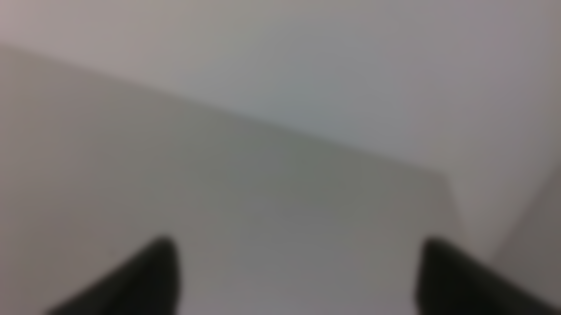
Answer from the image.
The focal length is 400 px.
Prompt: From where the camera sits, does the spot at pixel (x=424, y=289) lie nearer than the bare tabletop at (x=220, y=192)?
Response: Yes

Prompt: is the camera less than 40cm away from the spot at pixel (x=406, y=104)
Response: No

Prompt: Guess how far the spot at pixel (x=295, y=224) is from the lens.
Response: I'd estimate 44.3cm.

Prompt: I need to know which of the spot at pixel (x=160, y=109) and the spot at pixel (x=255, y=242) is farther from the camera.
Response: The more distant is the spot at pixel (x=160, y=109).

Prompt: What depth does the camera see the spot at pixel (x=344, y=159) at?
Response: 60.0cm, roughly.

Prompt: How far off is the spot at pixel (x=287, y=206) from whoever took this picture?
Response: It's roughly 46.8cm from the lens.

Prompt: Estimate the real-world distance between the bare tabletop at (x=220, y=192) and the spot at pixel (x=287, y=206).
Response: Approximately 8.1cm.

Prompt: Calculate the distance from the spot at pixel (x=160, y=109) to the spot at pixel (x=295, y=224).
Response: I get 29.8cm.

